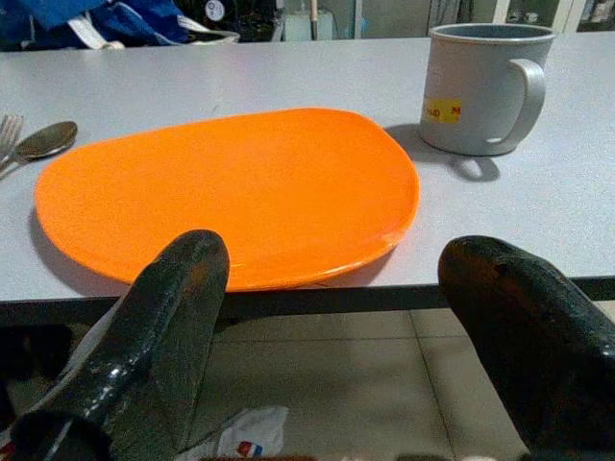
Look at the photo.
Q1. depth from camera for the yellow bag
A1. Not visible

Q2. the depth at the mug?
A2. 26.2 cm

